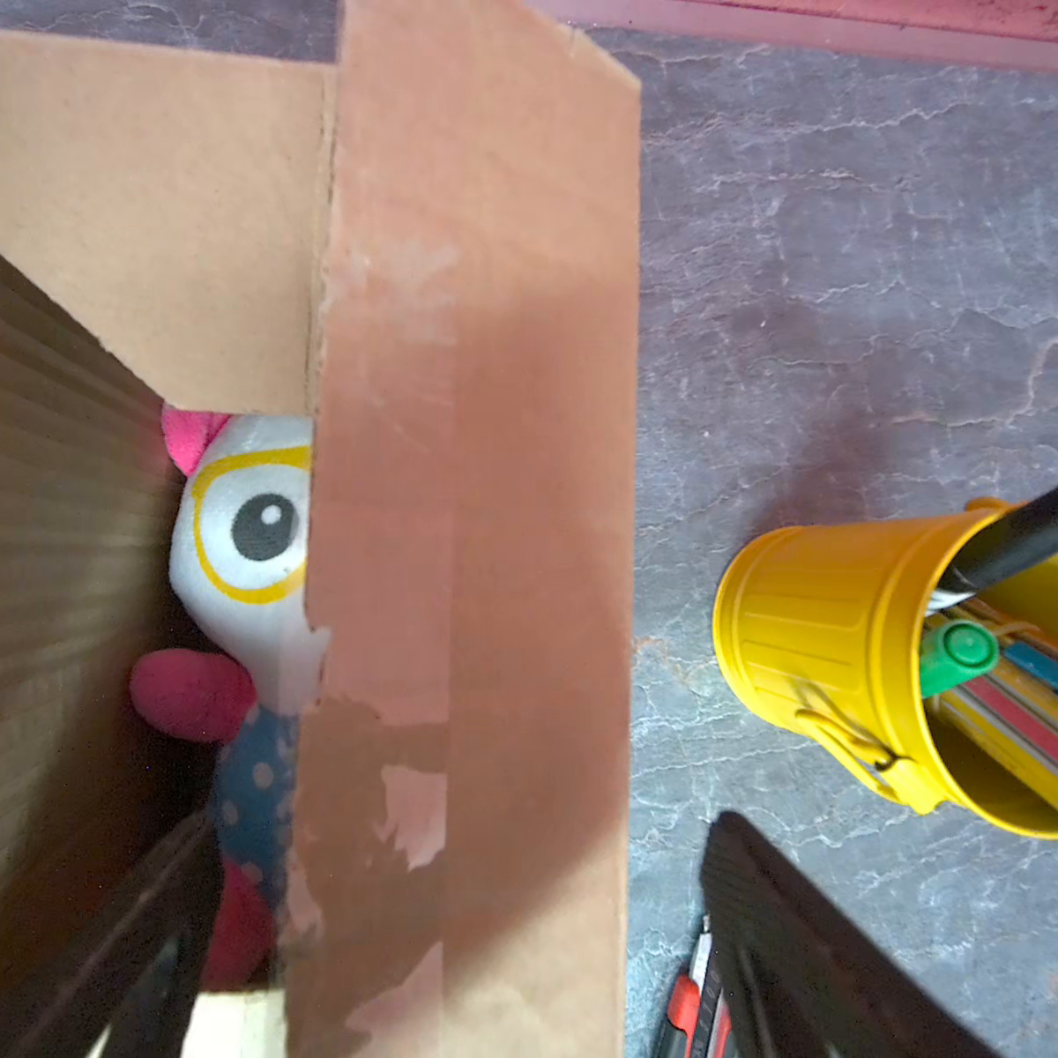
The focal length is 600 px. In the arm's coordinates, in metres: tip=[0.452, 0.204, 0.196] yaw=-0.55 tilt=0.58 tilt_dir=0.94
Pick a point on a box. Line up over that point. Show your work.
Box: pixel (350, 244)
Where the gripper would land: (447, 854)
Offset right in the image ~ -0.015 m
Offset up in the image ~ 0.086 m
Image right, in the arm's axes = (cos(yaw), sin(yaw)) = (cos(-0.55), sin(-0.55)) = (0.853, -0.523)
Image up, in the arm's axes = (-sin(yaw), cos(yaw)) = (0.523, 0.853)
Move = offset right * image right + offset up * image up = -0.015 * (0.853, -0.523) + 0.086 * (0.523, 0.853) = (0.032, 0.081) m
Target = tip + move = (0.452, 0.204) + (0.032, 0.081) = (0.484, 0.285) m
Distance to move = sqrt(0.032**2 + 0.081**2) = 0.087 m
Lined up to begin with (within 0.02 m)? 0.087 >= 0.02, so no
